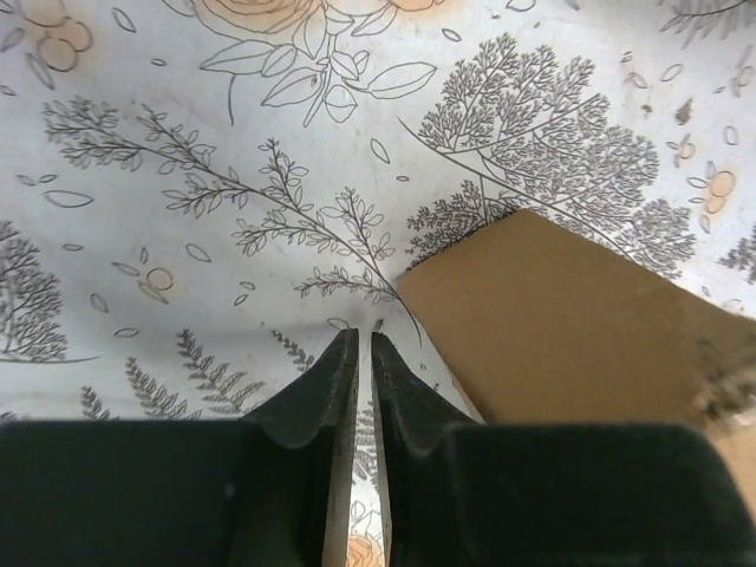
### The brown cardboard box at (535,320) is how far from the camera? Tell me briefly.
I'd estimate 0.112 m.

